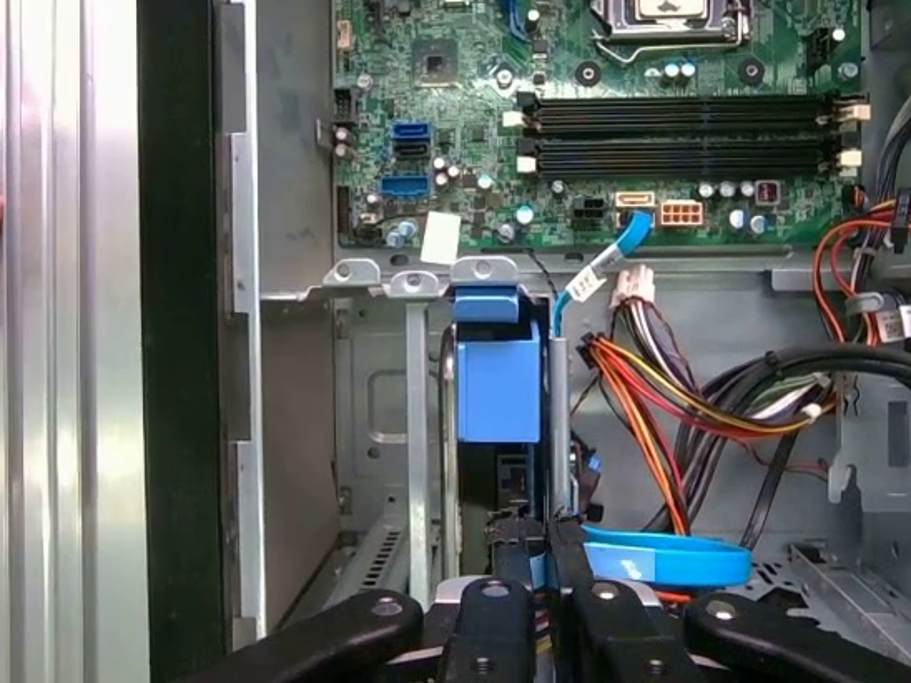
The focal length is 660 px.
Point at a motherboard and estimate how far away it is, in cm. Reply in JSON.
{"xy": [566, 60], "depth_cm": 31.3}
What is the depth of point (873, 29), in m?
0.311
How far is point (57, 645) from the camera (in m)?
0.348
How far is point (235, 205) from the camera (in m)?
0.165
